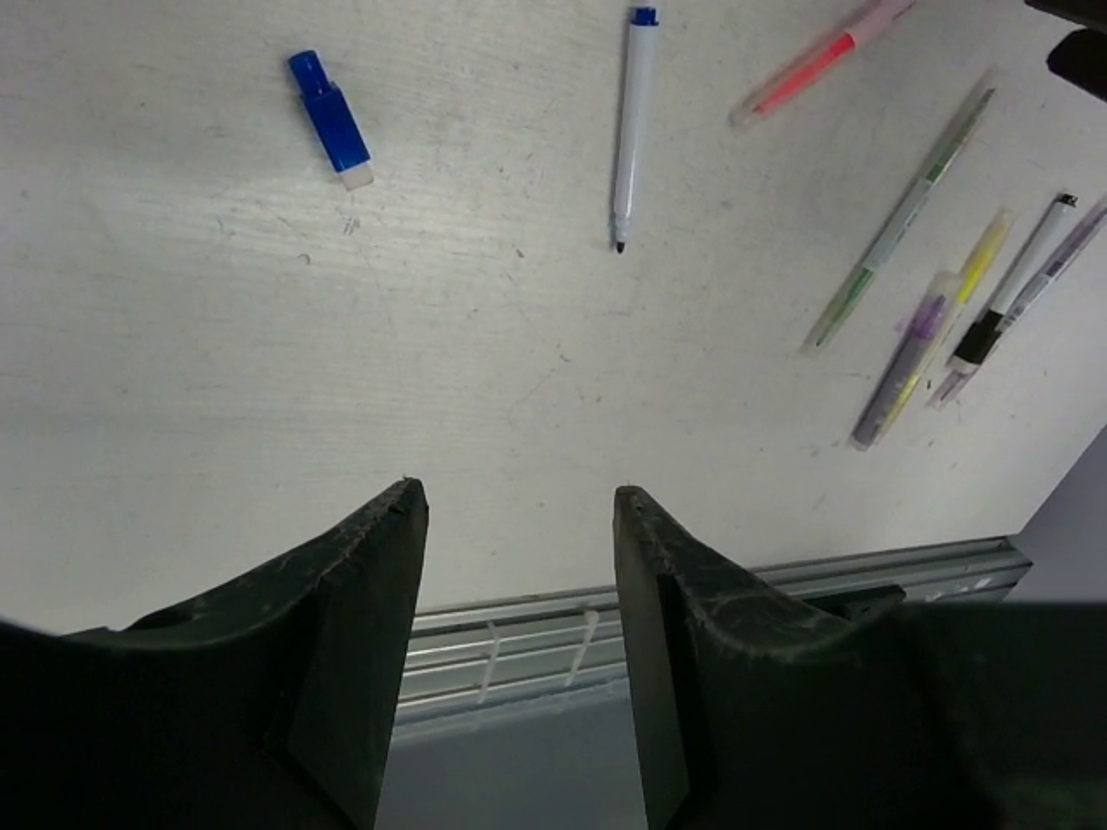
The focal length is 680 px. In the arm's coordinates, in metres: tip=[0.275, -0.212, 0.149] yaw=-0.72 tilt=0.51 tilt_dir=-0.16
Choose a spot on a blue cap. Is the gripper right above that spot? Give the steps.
Blue cap: at (324, 102)
Spot straight below the gripper: (371, 271)
Gap right in the picture ~ -0.009 m
Gap up in the picture ~ 0.060 m
Picture right, in the arm's axes = (cos(yaw), sin(yaw)) = (cos(-0.72), sin(-0.72)) = (0.752, -0.659)
Picture up, in the arm's axes = (-sin(yaw), cos(yaw)) = (0.659, 0.752)
Move = gap right * picture right + gap up * picture up = -0.009 * (0.752, -0.659) + 0.060 * (0.659, 0.752) = (0.033, 0.051) m
New position = tip + move = (0.275, -0.212) + (0.033, 0.051) = (0.308, -0.161) m
Distance to move = sqrt(0.033**2 + 0.051**2) = 0.061 m
Lined up (within 0.02 m)? 0.061 >= 0.02, so no
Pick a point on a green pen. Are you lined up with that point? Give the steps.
Green pen: at (962, 128)
Spot straight below the gripper: (371, 271)
Gap right in the picture ~ 0.285 m
Gap up in the picture ~ 0.027 m
Picture right, in the arm's axes = (cos(yaw), sin(yaw)) = (cos(-0.72), sin(-0.72)) = (0.752, -0.659)
Picture up, in the arm's axes = (-sin(yaw), cos(yaw)) = (0.659, 0.752)
Move = gap right * picture right + gap up * picture up = 0.285 * (0.752, -0.659) + 0.027 * (0.659, 0.752) = (0.232, -0.168) m
New position = tip + move = (0.275, -0.212) + (0.232, -0.168) = (0.507, -0.380) m
Distance to move = sqrt(0.232**2 + (-0.168)**2) = 0.286 m
Lined up (within 0.02 m)? 0.286 >= 0.02, so no
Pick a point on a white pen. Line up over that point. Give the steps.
White pen: at (632, 147)
Spot straight below the gripper: (371, 271)
Gap right in the picture ~ 0.103 m
Gap up in the picture ~ 0.034 m
Picture right, in the arm's axes = (cos(yaw), sin(yaw)) = (cos(-0.72), sin(-0.72)) = (0.752, -0.659)
Picture up, in the arm's axes = (-sin(yaw), cos(yaw)) = (0.659, 0.752)
Move = gap right * picture right + gap up * picture up = 0.103 * (0.752, -0.659) + 0.034 * (0.659, 0.752) = (0.100, -0.042) m
New position = tip + move = (0.275, -0.212) + (0.100, -0.042) = (0.375, -0.254) m
Distance to move = sqrt(0.100**2 + (-0.042)**2) = 0.108 m
Already lined up (within 0.02 m)? 0.108 >= 0.02, so no
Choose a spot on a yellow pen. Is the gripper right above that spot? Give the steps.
Yellow pen: at (981, 258)
Spot straight below the gripper: (371, 271)
Gap right in the picture ~ 0.338 m
Gap up in the picture ~ -0.047 m
Picture right, in the arm's axes = (cos(yaw), sin(yaw)) = (cos(-0.72), sin(-0.72)) = (0.752, -0.659)
Picture up, in the arm's axes = (-sin(yaw), cos(yaw)) = (0.659, 0.752)
Move = gap right * picture right + gap up * picture up = 0.338 * (0.752, -0.659) + (-0.047) * (0.659, 0.752) = (0.223, -0.258) m
New position = tip + move = (0.275, -0.212) + (0.223, -0.258) = (0.498, -0.470) m
Distance to move = sqrt(0.223**2 + (-0.258)**2) = 0.341 m
Lined up (within 0.02 m)? 0.341 >= 0.02, so no
